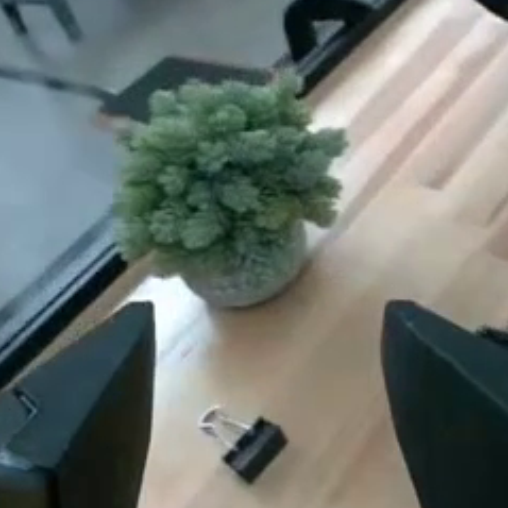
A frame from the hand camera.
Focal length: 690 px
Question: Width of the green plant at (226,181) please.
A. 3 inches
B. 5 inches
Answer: B. 5 inches

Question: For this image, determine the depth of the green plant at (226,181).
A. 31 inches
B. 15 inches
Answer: B. 15 inches

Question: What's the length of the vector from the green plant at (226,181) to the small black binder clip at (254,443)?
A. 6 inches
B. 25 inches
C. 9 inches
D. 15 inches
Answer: A. 6 inches

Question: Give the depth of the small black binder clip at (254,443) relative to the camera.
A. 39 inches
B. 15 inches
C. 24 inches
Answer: B. 15 inches

